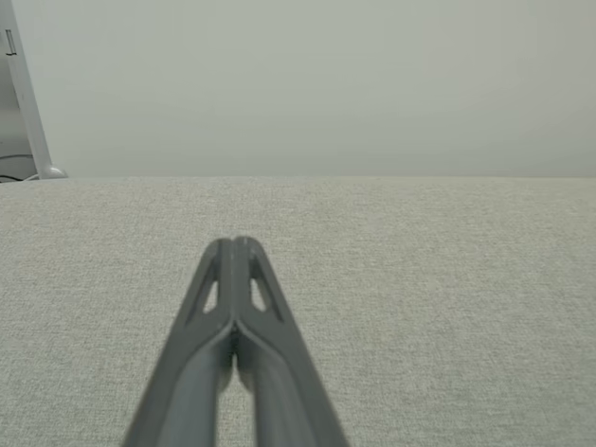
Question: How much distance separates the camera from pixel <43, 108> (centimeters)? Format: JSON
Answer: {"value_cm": 64.5}

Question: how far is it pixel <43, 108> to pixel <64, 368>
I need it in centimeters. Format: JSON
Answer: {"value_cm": 53.7}

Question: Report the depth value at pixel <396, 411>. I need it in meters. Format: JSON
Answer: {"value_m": 0.247}

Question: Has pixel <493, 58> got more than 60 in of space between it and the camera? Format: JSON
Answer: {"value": false}

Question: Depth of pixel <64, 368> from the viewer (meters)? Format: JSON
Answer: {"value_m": 0.248}

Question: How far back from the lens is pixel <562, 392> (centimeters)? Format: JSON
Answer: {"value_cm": 26.5}

